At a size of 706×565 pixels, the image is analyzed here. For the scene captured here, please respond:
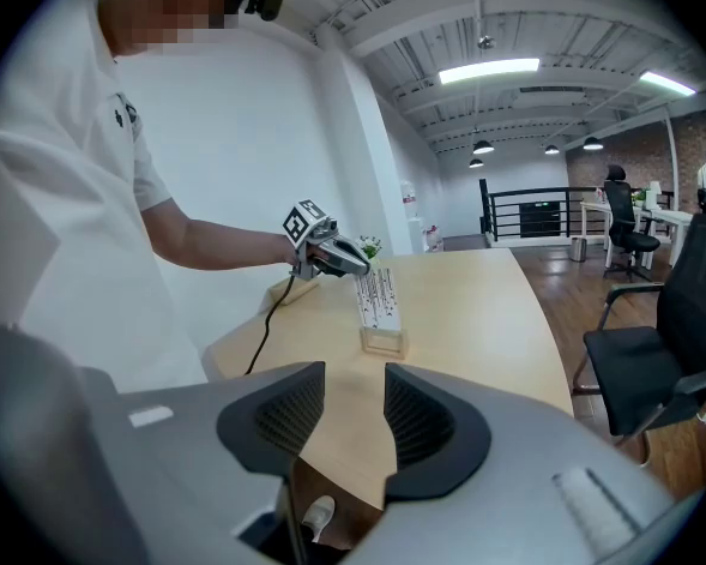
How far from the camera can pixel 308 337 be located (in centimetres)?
51.2

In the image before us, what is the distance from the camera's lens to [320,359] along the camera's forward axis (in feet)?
1.374

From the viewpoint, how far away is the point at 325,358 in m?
0.419

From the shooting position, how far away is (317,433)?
0.810 ft

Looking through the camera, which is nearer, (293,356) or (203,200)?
(293,356)

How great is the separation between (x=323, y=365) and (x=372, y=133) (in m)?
1.630

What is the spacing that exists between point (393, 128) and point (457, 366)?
3464 millimetres

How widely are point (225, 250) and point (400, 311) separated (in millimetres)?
480

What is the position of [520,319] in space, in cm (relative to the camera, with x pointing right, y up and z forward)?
(40.0, -9.3, 33.6)

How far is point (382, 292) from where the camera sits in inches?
13.31

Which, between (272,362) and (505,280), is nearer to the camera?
(272,362)

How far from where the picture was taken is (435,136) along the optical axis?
3.618 meters

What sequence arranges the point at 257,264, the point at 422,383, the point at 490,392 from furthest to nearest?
the point at 257,264
the point at 422,383
the point at 490,392

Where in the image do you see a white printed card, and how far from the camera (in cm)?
(376, 299), 34.9 cm

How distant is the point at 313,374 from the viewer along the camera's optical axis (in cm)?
9.6

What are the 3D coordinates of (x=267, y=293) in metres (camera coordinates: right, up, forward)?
(-0.399, -0.052, 0.804)

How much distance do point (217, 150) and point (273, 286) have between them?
2.233 ft

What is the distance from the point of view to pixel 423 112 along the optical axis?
9.183 feet
